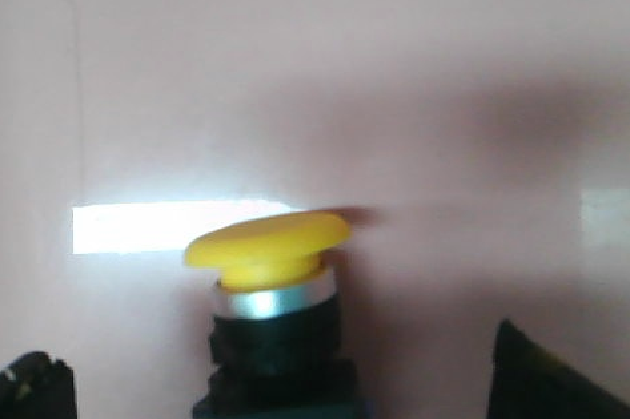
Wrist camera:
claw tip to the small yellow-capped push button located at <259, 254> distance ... 33mm
